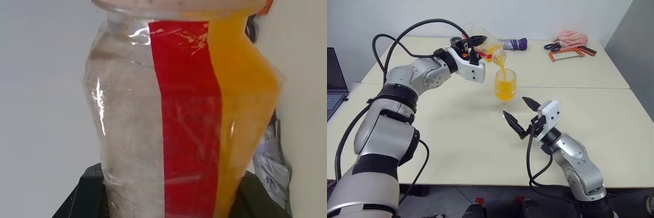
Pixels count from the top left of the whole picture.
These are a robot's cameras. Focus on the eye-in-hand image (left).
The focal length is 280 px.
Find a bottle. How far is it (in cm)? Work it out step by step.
Pixel: (173, 151)
Endpoints: (99, 143), (259, 143)
Size in pixels = 259 - 99 = 160 px
Physical size: about 3.9 cm
Distance from the camera = focal length * physical size / size in pixels = 280 * 3.9 / 160 = 6.8 cm
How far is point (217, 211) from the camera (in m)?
0.072
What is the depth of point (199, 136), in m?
0.062
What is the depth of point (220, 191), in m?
0.069
